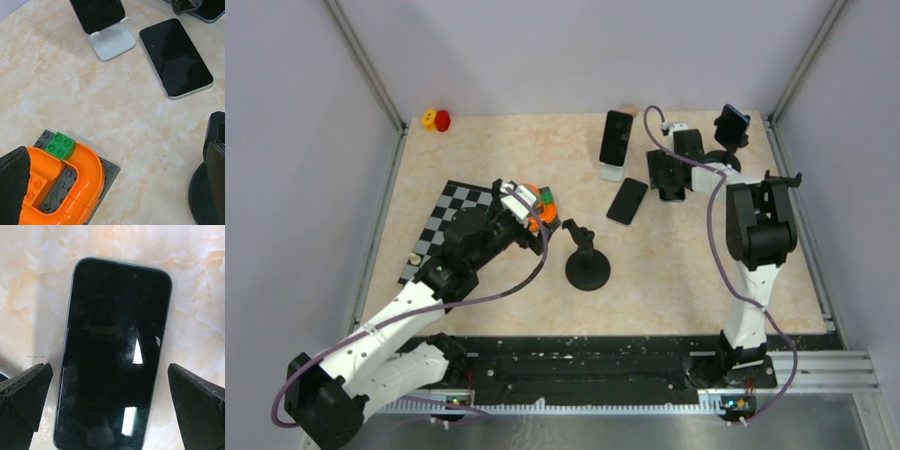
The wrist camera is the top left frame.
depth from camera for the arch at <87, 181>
36.8 centimetres

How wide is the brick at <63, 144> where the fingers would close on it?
3.5 centimetres

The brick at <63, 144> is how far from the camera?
39.7 centimetres

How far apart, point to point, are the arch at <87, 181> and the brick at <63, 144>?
6.2 centimetres

